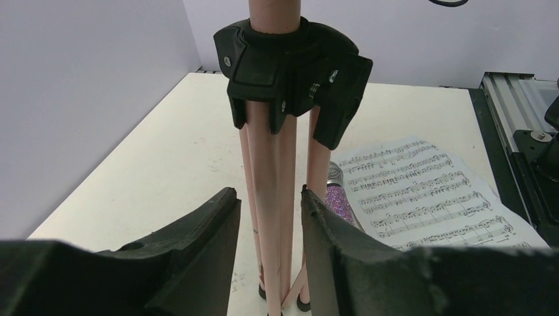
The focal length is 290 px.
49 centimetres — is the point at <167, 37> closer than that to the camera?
No.
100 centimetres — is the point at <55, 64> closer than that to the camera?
Yes.
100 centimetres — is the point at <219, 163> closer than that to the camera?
Yes.
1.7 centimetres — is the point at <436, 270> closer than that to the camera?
No.
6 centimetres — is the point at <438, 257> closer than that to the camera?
Yes.
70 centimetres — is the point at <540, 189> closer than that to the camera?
Yes.
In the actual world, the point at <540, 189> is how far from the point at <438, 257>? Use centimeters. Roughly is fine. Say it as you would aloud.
Fifty-three centimetres.
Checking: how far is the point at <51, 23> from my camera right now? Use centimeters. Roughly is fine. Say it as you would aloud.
Forty-five centimetres.
